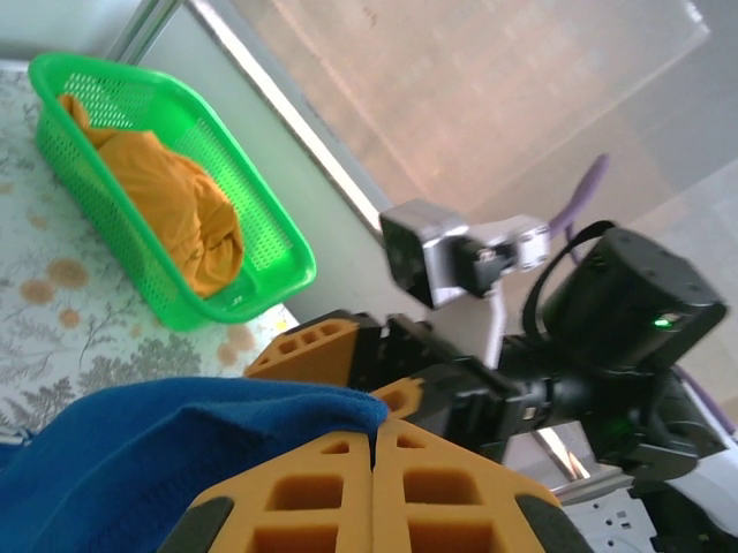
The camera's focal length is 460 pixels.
How much length does the green basket have? In m, please. -> Approximately 0.373 m
Which object lies further away from the lens, the green basket or the cloth near 193,426? -> The green basket
How far from the camera would you say the mustard-yellow garment is? In m, please. -> Approximately 0.572 m
